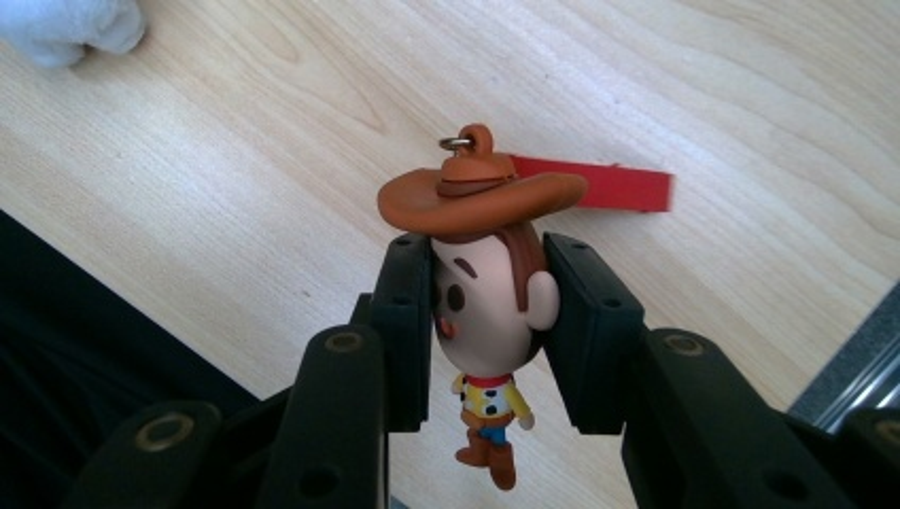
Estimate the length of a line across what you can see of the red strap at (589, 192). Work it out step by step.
Actual size: about 1.7 cm
Edges: (588, 207), (592, 167)
Apparent size = sqrt((592 - 588)^2 + (207 - 167)^2) = 40 px
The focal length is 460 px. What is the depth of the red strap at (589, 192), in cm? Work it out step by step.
Depth = focal length * actual size / apparent size = 460 * 1.7 / 40 = 19.6 cm
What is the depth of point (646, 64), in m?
0.201
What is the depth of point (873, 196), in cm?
20.6
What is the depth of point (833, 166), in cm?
20.5
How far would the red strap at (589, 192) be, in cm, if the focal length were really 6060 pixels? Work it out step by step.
Depth = focal length * actual size / apparent size = 6060 * 1.7 / 40 = 257.6 cm
